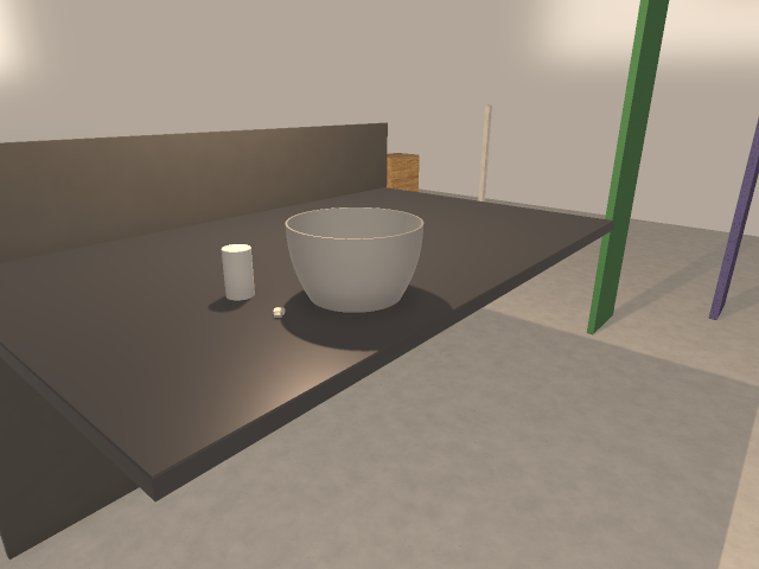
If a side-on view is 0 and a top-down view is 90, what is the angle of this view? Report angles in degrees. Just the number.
20
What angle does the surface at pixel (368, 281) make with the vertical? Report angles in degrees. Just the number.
15
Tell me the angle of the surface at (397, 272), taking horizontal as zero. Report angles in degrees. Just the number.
77
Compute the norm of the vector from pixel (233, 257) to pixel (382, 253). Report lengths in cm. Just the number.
26.5
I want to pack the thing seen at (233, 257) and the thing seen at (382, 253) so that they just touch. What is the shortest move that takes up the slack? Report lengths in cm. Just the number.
6.6
